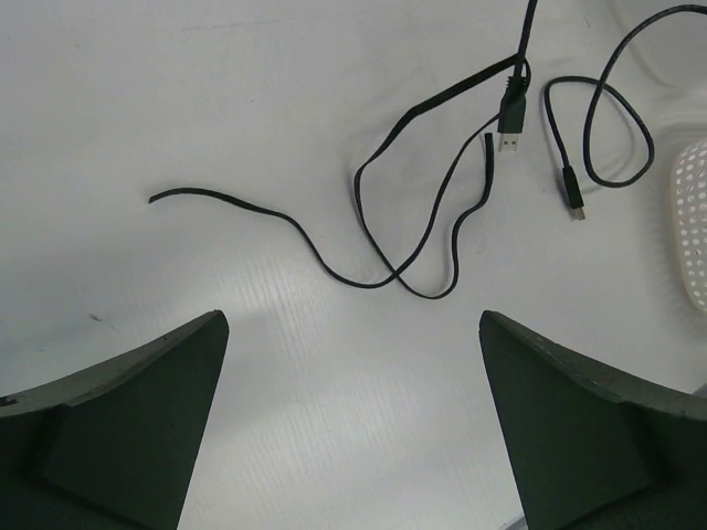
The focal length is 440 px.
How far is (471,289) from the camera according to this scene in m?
0.369

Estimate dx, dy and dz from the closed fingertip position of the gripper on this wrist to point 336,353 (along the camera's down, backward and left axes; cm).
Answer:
(4.4, -17.2, 1.3)

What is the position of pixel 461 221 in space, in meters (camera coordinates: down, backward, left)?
(-0.043, -0.370, -0.089)

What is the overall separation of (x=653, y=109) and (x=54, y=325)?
59.7 cm

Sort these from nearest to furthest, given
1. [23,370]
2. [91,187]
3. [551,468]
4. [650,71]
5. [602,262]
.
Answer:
[551,468] < [23,370] < [91,187] < [602,262] < [650,71]

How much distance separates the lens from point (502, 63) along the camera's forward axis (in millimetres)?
389

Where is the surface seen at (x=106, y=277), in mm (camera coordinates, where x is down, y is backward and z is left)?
(4, -271, 158)

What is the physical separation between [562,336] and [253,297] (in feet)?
0.937

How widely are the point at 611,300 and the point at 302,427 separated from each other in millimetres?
328

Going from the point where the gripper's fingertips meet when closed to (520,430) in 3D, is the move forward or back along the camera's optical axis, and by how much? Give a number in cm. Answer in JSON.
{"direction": "back", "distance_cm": 3.5}

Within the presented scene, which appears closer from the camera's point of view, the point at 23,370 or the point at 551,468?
the point at 551,468

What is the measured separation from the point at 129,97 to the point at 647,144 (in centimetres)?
50.4

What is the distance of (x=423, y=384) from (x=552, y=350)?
251 millimetres

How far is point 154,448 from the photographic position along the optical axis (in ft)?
0.323

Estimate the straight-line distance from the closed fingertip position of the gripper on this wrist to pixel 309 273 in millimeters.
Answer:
173

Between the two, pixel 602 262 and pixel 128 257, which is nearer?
pixel 128 257

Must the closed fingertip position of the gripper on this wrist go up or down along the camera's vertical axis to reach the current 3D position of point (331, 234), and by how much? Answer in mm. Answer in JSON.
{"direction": "up", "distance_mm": 45}

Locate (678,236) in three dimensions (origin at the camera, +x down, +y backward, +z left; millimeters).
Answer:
(-37, -459, -345)

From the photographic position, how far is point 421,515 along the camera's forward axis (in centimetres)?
33.6

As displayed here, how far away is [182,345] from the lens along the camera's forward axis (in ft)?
0.374

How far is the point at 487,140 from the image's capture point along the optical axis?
0.388m

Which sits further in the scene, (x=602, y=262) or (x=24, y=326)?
(x=602, y=262)

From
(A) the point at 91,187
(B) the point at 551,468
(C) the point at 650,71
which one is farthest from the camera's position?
(C) the point at 650,71

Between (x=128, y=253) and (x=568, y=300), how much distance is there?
373 millimetres

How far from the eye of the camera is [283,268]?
31.2 centimetres

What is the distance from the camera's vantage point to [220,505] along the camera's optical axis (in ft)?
0.933

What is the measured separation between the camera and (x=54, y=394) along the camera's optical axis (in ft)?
0.259
